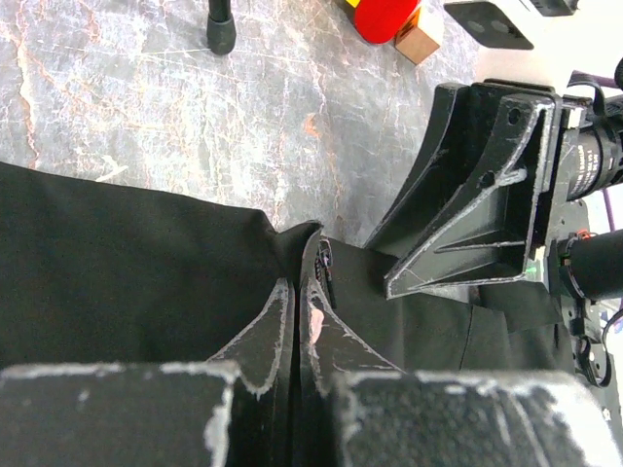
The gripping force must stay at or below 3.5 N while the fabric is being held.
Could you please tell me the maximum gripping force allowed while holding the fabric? The maximum gripping force allowed is 3.5 N.
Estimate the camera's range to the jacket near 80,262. 19.2 cm
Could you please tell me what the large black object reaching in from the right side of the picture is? A robot gripper
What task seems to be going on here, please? Zipping up a black garment
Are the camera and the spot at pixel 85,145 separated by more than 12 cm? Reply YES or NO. YES
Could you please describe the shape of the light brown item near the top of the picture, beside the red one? It is a box-shaped block with straight edges.
